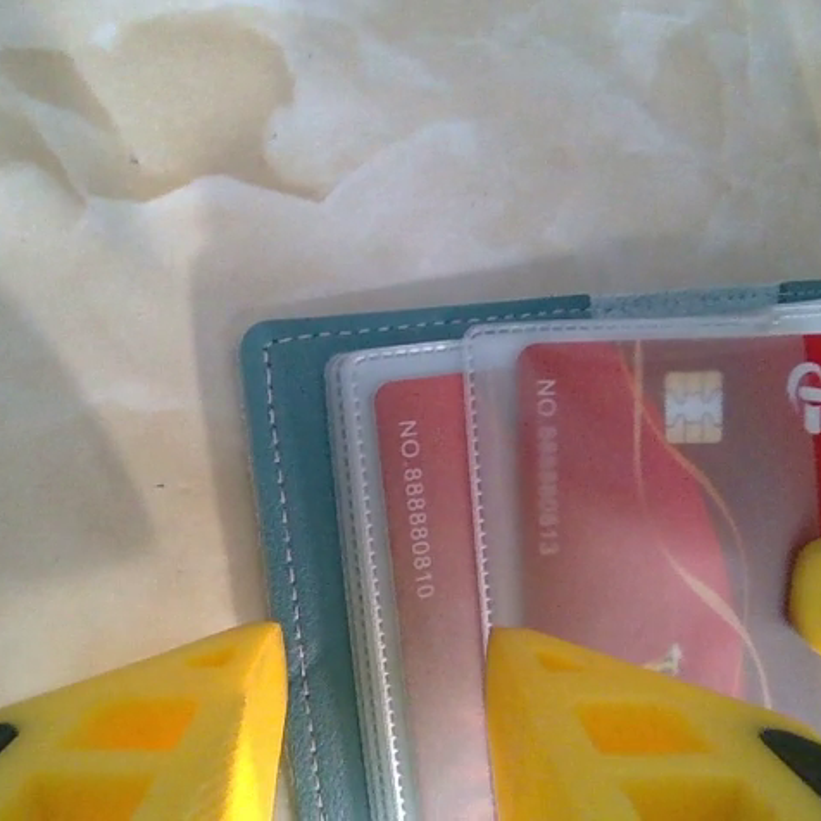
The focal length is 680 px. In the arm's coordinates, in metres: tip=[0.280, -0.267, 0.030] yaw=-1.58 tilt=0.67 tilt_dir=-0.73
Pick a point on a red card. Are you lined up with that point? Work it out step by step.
Red card: pixel (419, 411)
Going straight down, the gripper lands at: (371, 650)
Gap right in the picture ~ 0.007 m
Gap up in the picture ~ 0.035 m
Picture right, in the arm's axes = (cos(yaw), sin(yaw)) = (cos(-1.58), sin(-1.58)) = (-0.009, -1.000)
Picture up, in the arm's axes = (-sin(yaw), cos(yaw)) = (1.000, -0.009)
Move = gap right * picture right + gap up * picture up = 0.007 * (-0.009, -1.000) + 0.035 * (1.000, -0.009) = (0.035, -0.007) m
New position = tip + move = (0.280, -0.267) + (0.035, -0.007) = (0.315, -0.274) m
Distance to move = sqrt(0.035**2 + (-0.007)**2) = 0.036 m
Lined up (within 0.02 m)? 0.036 >= 0.02, so no
